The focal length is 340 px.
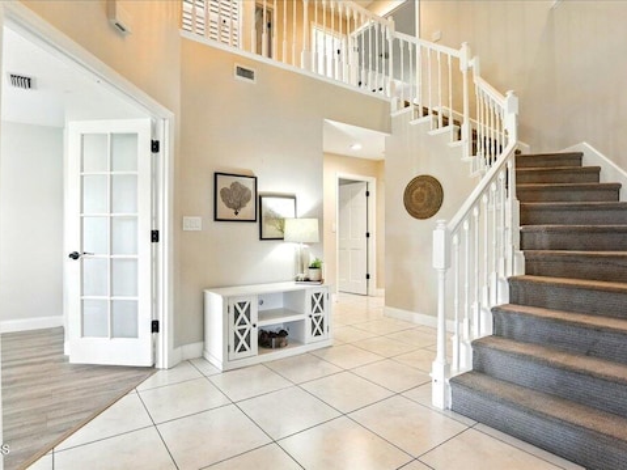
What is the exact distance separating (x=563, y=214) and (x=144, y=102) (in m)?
3.56

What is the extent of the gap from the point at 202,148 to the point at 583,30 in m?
4.45

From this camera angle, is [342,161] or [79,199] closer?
[79,199]

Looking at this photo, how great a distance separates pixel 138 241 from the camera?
277 cm

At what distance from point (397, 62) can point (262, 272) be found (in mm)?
5610

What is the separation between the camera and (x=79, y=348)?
2748mm

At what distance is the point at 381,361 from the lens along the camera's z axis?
3017 mm

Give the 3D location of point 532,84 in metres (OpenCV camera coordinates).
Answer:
(2.74, -1.91, 4.65)

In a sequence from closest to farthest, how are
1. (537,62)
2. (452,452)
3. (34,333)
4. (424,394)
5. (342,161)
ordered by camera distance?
(452,452), (424,394), (34,333), (537,62), (342,161)

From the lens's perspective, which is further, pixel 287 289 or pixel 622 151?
pixel 622 151

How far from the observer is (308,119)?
3.81 metres

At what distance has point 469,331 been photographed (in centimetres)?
243

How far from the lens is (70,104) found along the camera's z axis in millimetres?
2727

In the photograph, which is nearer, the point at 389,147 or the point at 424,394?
the point at 424,394

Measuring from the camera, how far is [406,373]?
109 inches

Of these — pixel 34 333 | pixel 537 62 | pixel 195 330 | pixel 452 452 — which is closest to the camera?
pixel 452 452

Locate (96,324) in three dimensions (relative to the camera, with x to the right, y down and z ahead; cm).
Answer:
(-184, 75, 276)

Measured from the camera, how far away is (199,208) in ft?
9.85

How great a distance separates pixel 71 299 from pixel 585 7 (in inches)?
241

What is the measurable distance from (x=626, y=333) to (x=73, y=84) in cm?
408

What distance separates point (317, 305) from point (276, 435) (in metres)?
1.53

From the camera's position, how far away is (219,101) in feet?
10.3

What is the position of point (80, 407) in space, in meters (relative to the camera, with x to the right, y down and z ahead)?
(-1.48, 1.10, 2.06)
